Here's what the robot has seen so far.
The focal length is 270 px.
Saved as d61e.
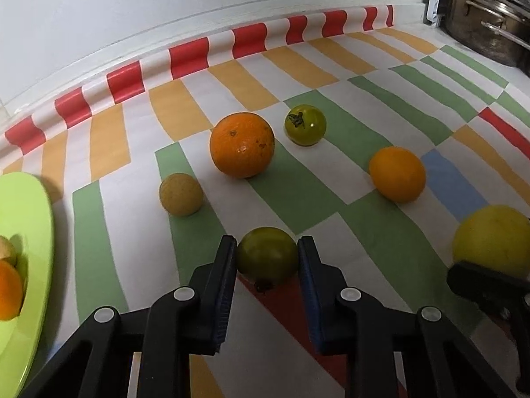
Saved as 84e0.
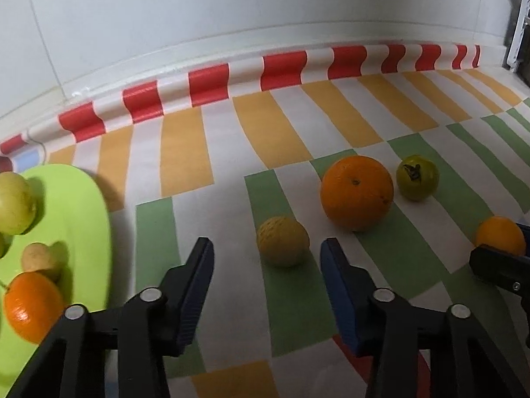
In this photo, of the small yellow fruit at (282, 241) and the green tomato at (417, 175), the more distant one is the green tomato.
